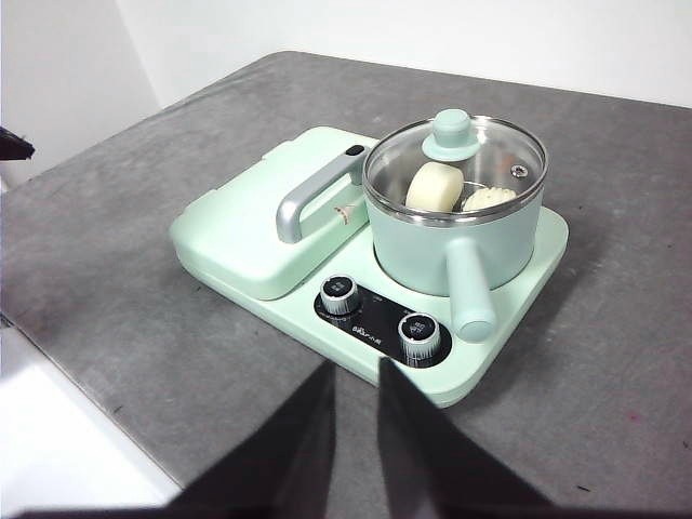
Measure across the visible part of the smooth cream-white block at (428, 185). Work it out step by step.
Real span ≈ 4.8 cm
Opposite edges: (411, 182), (461, 193)
Span in pixels = √((461 − 411)² + (193 − 182)²) = 51 px
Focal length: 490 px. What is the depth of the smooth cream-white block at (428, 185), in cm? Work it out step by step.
Depth = focal length × real span / span in pixels = 490 × 4.8 / 51 = 46.1 cm
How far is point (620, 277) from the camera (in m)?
0.489
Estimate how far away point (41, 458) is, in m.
0.433
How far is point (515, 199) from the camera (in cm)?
37.5
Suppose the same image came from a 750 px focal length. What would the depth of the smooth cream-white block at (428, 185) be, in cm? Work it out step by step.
Depth = focal length × real span / span in pixels = 750 × 4.8 / 51 = 70.6 cm
